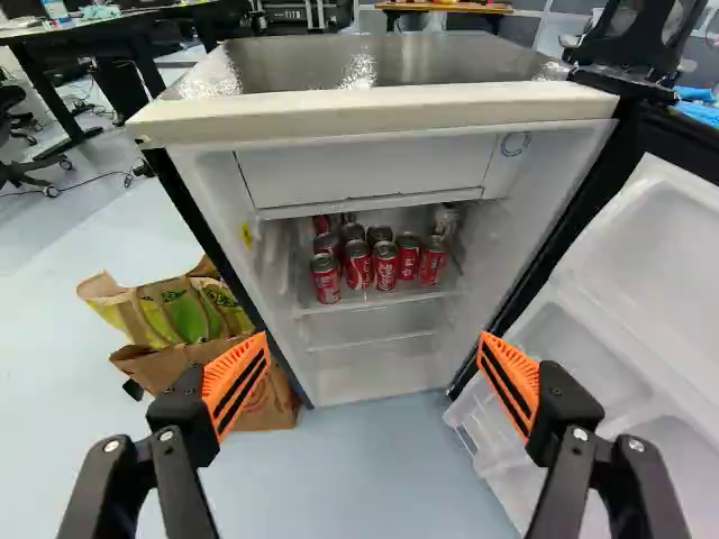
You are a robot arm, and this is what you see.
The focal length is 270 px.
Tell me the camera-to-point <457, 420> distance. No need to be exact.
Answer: Around 0.73 m.
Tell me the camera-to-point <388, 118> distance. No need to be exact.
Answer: Around 0.23 m.
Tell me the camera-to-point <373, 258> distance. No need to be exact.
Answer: Around 0.54 m.
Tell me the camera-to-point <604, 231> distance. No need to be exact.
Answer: Around 0.26 m.
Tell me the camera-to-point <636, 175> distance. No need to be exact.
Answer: Around 0.24 m.
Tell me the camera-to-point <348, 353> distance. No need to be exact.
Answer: Around 0.86 m.
